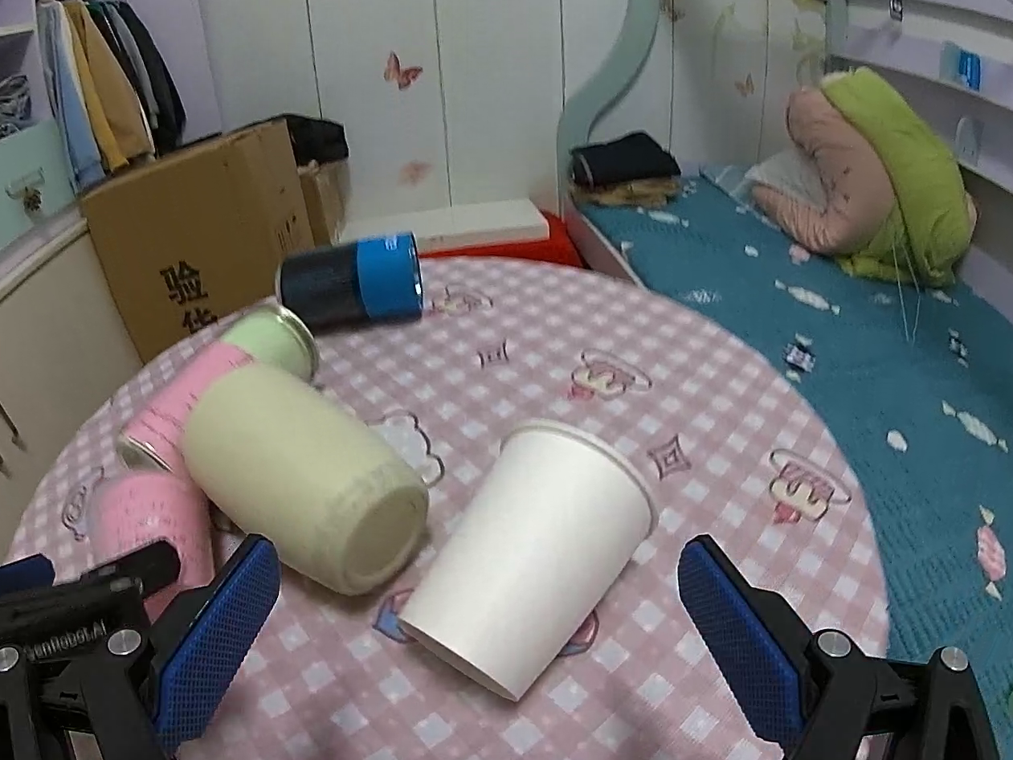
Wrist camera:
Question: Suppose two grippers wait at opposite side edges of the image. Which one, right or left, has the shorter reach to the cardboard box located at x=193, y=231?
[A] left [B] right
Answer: [A]

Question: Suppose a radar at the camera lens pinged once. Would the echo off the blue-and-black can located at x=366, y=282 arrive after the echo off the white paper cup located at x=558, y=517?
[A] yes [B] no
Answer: [A]

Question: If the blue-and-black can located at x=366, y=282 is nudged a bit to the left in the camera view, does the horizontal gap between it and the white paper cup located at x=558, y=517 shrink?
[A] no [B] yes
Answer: [A]

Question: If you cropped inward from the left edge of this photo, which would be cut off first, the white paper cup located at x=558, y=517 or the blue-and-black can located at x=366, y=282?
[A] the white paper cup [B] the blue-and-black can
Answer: [B]

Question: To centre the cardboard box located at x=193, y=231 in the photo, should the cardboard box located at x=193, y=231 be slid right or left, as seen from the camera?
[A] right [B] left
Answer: [A]

